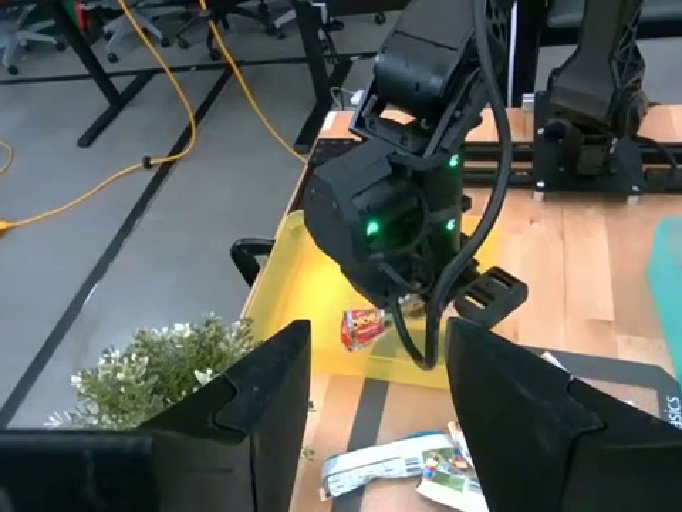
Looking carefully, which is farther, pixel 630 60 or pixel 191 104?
pixel 191 104

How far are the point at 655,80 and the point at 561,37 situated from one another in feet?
4.547

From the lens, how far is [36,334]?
161.4 centimetres

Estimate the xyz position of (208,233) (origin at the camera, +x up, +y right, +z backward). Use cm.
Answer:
(8.5, -51.5, -176.4)

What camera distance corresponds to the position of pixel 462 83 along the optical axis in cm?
28.9

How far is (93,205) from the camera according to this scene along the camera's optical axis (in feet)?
6.616

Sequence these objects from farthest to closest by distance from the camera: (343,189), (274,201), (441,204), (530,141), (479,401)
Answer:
1. (274,201)
2. (530,141)
3. (441,204)
4. (343,189)
5. (479,401)

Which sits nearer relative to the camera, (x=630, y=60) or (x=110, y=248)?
(x=630, y=60)

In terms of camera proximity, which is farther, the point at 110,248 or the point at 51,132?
the point at 51,132

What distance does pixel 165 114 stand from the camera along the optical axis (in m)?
2.383

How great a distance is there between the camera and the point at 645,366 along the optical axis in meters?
0.437

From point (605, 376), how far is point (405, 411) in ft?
0.631

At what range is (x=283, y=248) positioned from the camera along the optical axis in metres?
0.564

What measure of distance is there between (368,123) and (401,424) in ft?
0.943

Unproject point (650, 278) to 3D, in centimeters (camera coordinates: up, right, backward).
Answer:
(-2.3, 32.6, -49.0)

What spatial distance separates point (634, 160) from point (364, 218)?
42.7 cm

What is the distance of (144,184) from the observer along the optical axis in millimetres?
2042

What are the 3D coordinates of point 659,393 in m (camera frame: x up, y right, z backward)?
(-0.125, 0.289, -0.420)

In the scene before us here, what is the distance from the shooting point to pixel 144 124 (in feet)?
7.742

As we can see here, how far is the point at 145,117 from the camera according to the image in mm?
2398

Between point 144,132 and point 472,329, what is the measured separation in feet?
8.275

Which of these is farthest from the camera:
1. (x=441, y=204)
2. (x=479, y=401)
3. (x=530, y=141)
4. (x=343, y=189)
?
(x=530, y=141)

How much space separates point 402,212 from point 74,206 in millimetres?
2132
